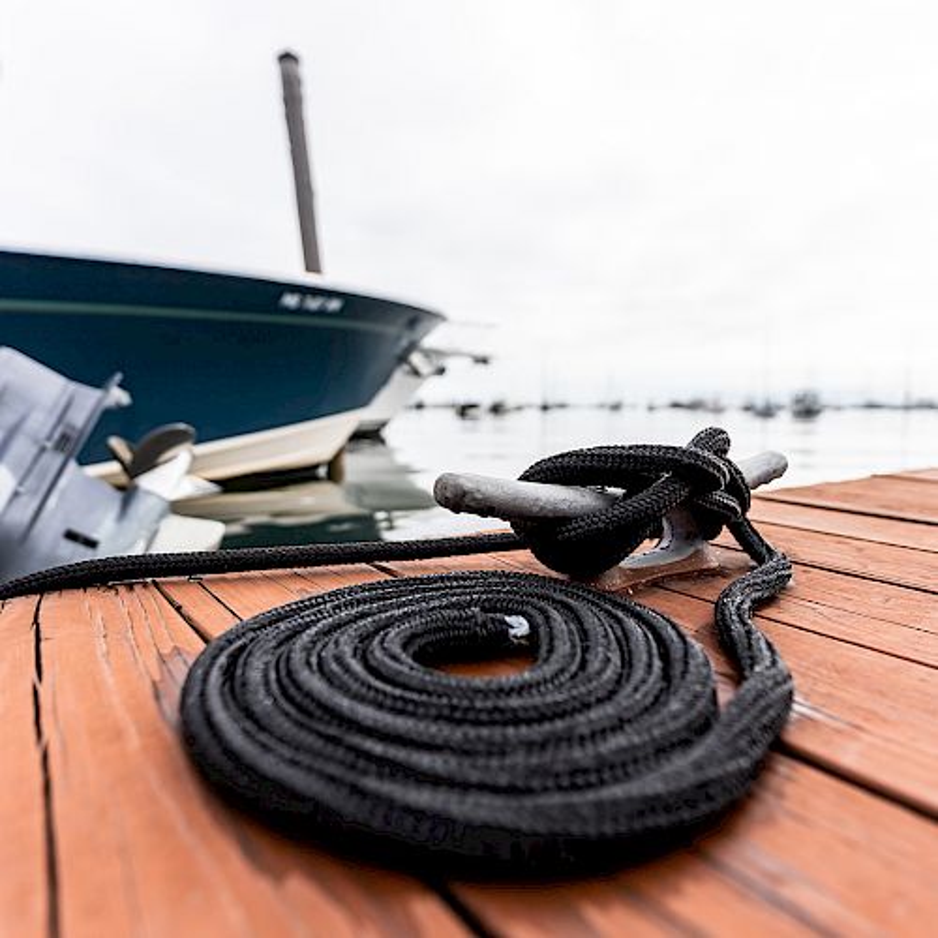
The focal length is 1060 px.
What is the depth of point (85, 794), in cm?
58.2
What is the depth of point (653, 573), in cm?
72.2
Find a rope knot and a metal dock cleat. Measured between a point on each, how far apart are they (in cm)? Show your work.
Rope knot: pixel (636, 501), depth ≈ 68.2 cm
Metal dock cleat: pixel (595, 499), depth ≈ 69.4 cm
Offset across the image ≈ 2.5 cm
Depth offset = 69.4 - 68.2 = 1.2 cm
Distance = sqrt(offset across the image^2 + depth offset^2) = sqrt(2.5^2 + 1.2^2) = 2.8 cm
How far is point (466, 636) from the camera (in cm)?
64.3
